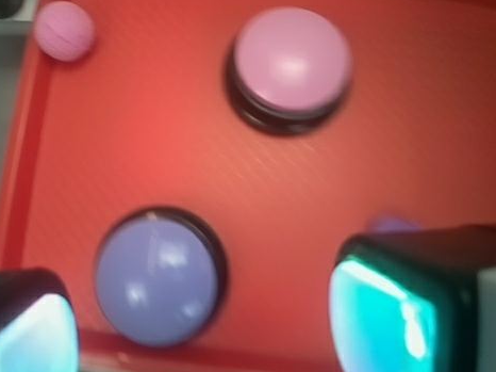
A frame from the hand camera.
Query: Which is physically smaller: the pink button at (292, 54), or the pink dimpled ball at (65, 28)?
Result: The pink dimpled ball.
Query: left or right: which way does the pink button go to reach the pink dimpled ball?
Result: Left.
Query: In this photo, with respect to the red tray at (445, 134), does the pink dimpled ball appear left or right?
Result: Left.
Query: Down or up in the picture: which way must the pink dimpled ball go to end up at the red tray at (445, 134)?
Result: Down.
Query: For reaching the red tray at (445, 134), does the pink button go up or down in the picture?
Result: Down.
